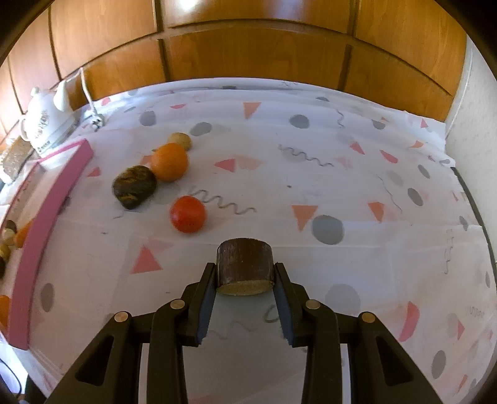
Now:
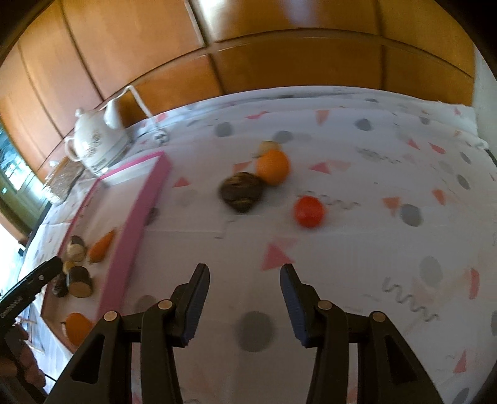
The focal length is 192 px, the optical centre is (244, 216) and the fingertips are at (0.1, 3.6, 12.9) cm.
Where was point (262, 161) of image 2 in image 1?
[156, 155]
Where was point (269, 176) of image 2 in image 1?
[160, 171]
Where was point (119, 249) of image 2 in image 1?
[29, 237]
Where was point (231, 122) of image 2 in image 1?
[156, 111]
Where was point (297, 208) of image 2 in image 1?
[173, 210]
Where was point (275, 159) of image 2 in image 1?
[165, 154]
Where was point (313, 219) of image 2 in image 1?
[190, 223]
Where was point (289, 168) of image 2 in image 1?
[189, 163]
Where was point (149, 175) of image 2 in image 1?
[66, 165]
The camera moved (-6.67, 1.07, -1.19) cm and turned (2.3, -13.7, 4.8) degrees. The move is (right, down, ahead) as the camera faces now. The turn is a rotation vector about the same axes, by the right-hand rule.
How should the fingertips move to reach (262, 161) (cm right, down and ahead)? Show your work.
In image 1: (156, 155)
Lens distortion: too large to triangulate
Depth by eye ≈ 19.1 cm
Right of the camera ≈ 1.8 cm
Down from the camera ≈ -5.7 cm
From the fingertips = (right, down, depth) - fingertips = (1.8, -5.7, 19.1) - (0.1, 3.6, 12.9) = (1.7, -9.3, 6.2) cm
If I closed now, would that point be between the fingertips? no
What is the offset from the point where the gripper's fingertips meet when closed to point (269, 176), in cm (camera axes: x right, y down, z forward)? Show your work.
In image 1: (160, 171)
Lens distortion: too large to triangulate
Depth by eye ≈ 19.0 cm
Right of the camera ≈ 2.6 cm
Down from the camera ≈ -4.1 cm
From the fingertips = (right, down, depth) - fingertips = (2.6, -4.1, 19.0) - (0.1, 3.6, 12.9) = (2.5, -7.7, 6.1) cm
If I closed now, would that point be between the fingertips? no
